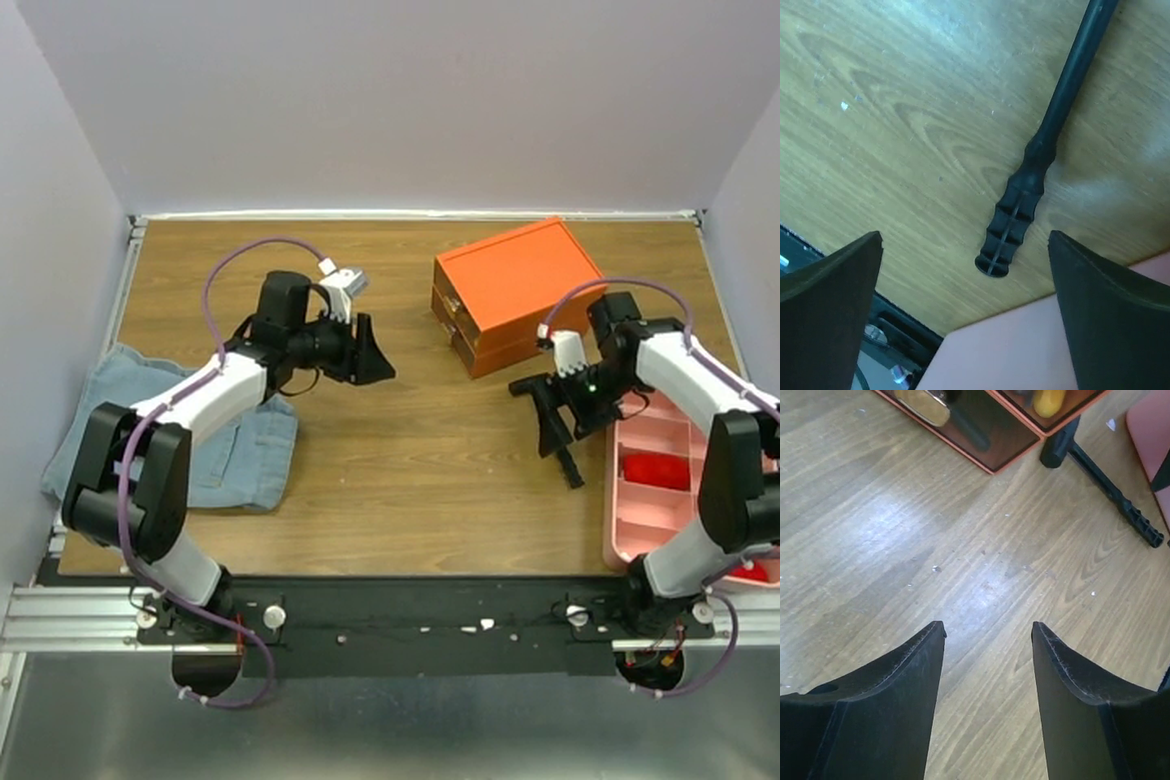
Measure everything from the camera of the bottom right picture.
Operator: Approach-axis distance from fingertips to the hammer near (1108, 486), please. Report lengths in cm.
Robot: I'd say 24.5 centimeters.
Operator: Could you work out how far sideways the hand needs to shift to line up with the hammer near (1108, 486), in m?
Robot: Estimate: 0.132 meters to the right.
